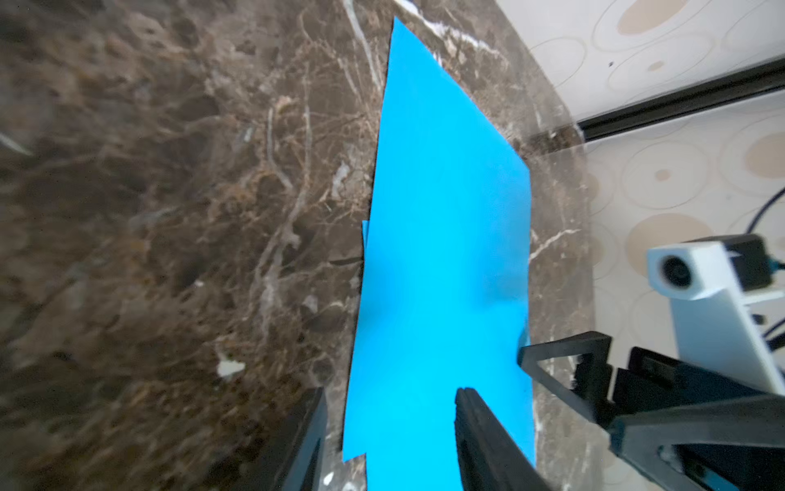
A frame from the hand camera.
How far to go forward till I'm level with the blue sheet located at (445, 273) in centimetres? Digits only.
7.4
With a tolerance of 2 cm, is the gripper pointed at the blue sheet located at (445, 273)?
No.
